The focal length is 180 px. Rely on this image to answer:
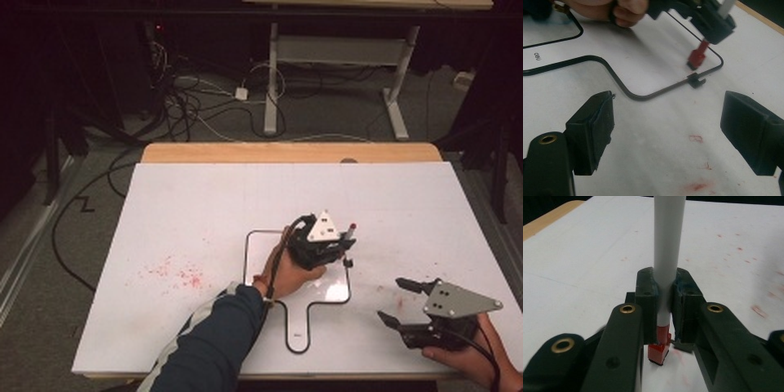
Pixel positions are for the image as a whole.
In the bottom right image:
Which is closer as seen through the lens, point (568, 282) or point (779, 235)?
point (568, 282)

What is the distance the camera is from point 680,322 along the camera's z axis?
0.276 feet

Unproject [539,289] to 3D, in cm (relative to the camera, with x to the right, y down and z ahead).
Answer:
(-13.3, -0.5, 20.4)

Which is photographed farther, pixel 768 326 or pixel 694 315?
pixel 768 326

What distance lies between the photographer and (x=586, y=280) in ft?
0.692

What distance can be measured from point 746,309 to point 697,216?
8.04 inches

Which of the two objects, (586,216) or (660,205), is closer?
(660,205)

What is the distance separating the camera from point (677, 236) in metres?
0.078

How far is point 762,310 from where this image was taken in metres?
0.166

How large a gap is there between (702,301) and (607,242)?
0.223 m

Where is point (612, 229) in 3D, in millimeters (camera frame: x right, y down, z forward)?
(-67, -107, 293)

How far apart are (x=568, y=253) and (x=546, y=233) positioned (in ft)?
0.295

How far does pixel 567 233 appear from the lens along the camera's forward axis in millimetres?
296

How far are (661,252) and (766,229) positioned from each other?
0.843ft

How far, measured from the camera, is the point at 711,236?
0.261m

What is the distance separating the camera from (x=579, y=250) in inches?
10.13

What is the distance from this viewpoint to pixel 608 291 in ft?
0.642

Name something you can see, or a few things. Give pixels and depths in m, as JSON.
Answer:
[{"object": "white marker", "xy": [667, 248], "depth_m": 0.080}]
